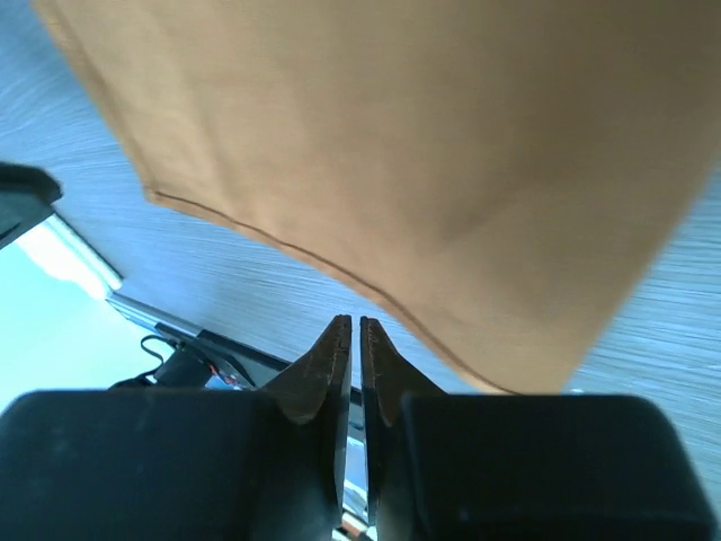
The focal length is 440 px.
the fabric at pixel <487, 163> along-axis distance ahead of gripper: 0.022 meters
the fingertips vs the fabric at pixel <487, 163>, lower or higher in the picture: lower
